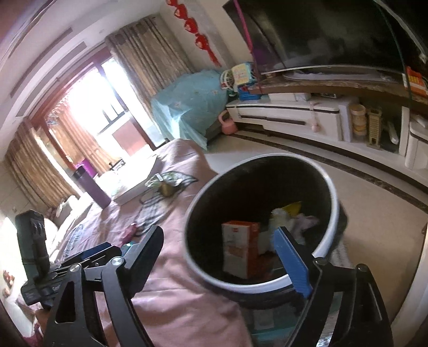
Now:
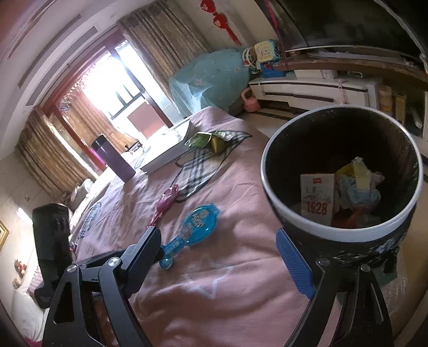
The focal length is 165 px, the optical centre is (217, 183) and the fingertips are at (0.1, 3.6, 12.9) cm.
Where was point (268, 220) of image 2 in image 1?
[184, 262]
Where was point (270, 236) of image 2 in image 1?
[183, 274]
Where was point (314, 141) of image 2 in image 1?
[246, 189]
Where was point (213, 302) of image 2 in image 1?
[146, 313]
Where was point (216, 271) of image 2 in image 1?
[151, 292]
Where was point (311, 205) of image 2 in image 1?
[232, 249]
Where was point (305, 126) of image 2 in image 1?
[236, 177]
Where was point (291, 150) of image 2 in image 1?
[220, 200]
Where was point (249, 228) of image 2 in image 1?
[173, 266]
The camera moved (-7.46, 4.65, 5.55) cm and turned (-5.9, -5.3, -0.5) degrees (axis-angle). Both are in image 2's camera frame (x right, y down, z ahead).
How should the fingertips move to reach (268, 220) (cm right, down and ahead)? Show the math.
Same point in image 1: (184, 262)
Lens distortion: too large to triangulate
Depth by eye ~ 15.1 cm
Right of the camera ~ 5.0 cm
Down from the camera ~ 3.6 cm
From the fingertips = (right, down, depth) - fingertips = (5.0, 3.6, 15.1) - (0.1, 3.6, 12.9) = (4.9, 0.0, 2.2) cm
Between the fingers? no
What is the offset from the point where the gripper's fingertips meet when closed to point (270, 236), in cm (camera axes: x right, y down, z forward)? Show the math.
Same point in image 1: (183, 274)
Lens distortion: too large to triangulate
Depth by eye ~ 14.1 cm
Right of the camera ~ 4.8 cm
Down from the camera ~ 4.9 cm
From the fingertips = (right, down, depth) - fingertips = (4.8, 4.9, 14.1) - (0.1, 3.6, 12.9) = (4.7, 1.3, 1.2) cm
Between the fingers? maybe
